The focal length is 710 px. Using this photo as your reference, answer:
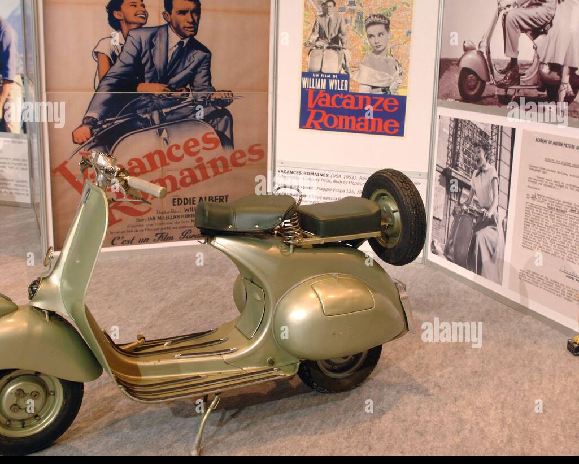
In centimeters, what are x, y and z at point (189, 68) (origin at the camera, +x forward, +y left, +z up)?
(451, 64, 104)

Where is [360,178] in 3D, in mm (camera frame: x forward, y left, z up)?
(4546, -450, 342)

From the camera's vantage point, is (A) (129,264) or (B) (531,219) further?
(A) (129,264)

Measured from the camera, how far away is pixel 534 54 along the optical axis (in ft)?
12.1

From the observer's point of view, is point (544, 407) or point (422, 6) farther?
point (422, 6)

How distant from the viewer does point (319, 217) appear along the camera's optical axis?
2768 millimetres

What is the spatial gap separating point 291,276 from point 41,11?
99.1 inches

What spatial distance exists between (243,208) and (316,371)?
29.9 inches

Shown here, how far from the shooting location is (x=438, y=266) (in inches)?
180

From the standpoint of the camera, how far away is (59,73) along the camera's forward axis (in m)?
4.26

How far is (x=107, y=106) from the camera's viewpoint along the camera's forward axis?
439 centimetres

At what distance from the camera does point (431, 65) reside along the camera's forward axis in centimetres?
433

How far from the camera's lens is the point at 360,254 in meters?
2.90

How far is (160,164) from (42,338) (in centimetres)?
234

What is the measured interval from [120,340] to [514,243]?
84.7 inches

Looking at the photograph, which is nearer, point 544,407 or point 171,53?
point 544,407

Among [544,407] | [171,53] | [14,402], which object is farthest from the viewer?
[171,53]

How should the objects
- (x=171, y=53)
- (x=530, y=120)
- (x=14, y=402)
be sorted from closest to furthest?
(x=14, y=402) < (x=530, y=120) < (x=171, y=53)

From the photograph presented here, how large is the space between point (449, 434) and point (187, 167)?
2583 millimetres

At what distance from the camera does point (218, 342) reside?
2.83m

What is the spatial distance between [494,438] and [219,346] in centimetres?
111

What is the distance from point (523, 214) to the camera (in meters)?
3.84

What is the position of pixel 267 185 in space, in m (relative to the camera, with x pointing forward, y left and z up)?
(4.87, 0.15, 0.32)
